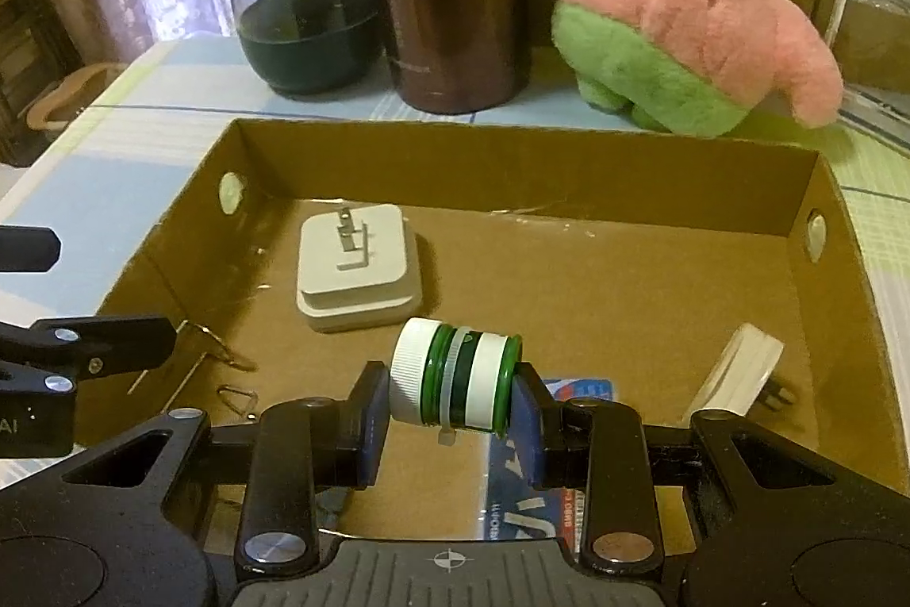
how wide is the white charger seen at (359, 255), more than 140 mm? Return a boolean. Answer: false
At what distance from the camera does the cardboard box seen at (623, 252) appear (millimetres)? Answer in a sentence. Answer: Seen from the camera, the cardboard box seen at (623, 252) lies at a depth of 313 mm.
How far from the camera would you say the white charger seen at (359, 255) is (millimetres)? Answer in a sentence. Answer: The white charger seen at (359, 255) has a depth from the camera of 289 mm.
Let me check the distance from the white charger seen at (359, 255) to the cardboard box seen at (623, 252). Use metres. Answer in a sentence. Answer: As the crow flies, the white charger seen at (359, 255) to the cardboard box seen at (623, 252) is 0.140 m.
